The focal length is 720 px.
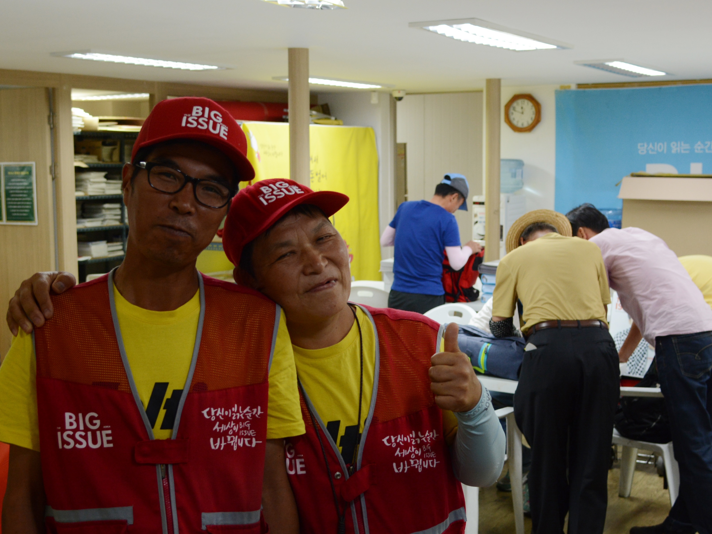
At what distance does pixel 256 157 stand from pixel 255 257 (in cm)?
455

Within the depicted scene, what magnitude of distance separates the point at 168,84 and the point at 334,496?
5860 millimetres

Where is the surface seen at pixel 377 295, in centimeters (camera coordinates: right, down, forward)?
(16, 22, 557)

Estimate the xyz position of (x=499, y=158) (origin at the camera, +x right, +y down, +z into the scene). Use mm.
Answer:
(1253, -950, 6311)

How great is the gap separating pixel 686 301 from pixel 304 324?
2.46 m

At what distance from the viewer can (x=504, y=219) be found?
23.5ft

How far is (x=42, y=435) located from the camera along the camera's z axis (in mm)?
1159

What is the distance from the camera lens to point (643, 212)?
21.4 ft

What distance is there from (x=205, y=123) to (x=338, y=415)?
59cm

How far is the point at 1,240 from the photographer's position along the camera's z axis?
6118 millimetres

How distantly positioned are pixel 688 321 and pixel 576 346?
1.99ft

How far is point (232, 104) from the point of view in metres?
6.69

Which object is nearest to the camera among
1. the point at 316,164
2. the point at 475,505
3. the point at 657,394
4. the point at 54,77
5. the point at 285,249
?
the point at 285,249

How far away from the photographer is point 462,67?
18.1ft

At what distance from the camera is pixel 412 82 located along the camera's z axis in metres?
6.72

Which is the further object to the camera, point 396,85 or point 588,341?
point 396,85

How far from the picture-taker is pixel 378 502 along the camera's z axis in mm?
1359

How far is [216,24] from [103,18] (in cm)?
52

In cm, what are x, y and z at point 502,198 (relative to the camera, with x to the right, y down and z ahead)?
(146, -69, 721)

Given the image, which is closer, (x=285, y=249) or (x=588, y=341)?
(x=285, y=249)

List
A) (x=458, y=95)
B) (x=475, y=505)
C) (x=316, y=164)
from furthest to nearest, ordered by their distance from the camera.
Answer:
(x=458, y=95) → (x=316, y=164) → (x=475, y=505)

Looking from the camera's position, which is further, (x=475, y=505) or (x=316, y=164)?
(x=316, y=164)

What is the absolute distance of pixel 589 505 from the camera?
308 centimetres
